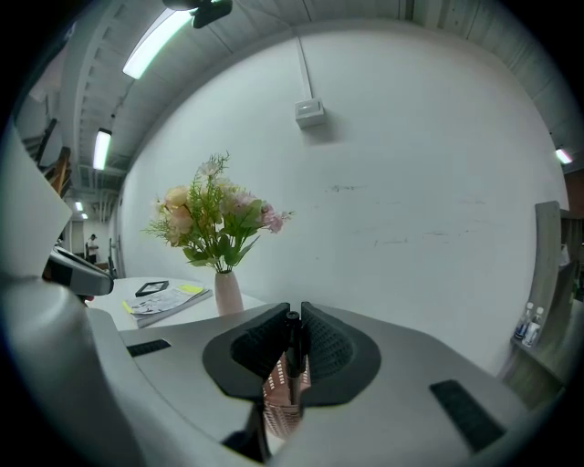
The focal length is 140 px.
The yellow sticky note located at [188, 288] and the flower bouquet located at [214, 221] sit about 43.2 cm from each other.
